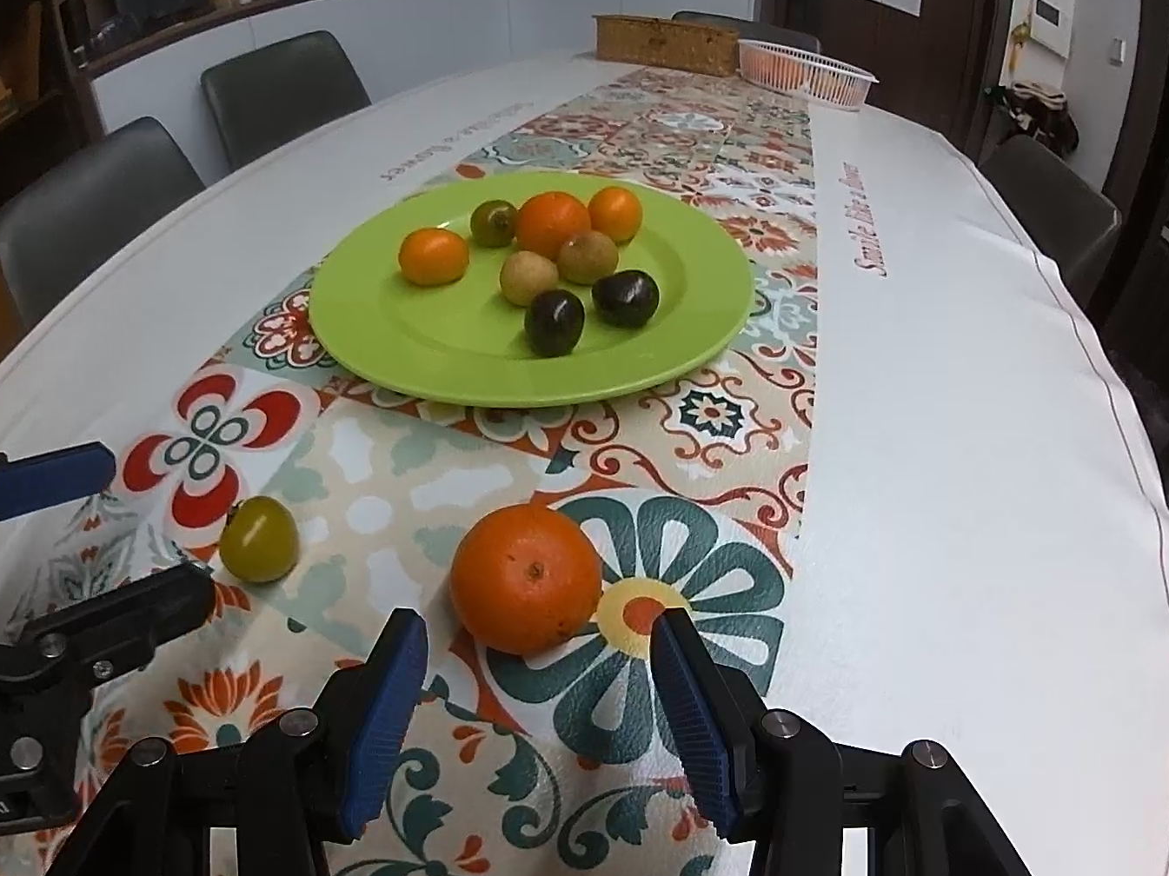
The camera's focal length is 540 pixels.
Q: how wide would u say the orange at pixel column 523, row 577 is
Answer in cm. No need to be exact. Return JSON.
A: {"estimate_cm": 4}
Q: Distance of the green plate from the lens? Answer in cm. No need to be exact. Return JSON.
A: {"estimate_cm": 23}
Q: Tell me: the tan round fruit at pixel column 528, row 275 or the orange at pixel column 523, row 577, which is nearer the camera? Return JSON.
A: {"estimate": "orange"}
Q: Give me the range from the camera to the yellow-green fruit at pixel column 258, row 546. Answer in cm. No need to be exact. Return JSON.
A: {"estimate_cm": 15}
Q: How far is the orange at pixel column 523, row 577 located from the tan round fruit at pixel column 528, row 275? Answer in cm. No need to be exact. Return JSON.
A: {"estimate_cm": 14}
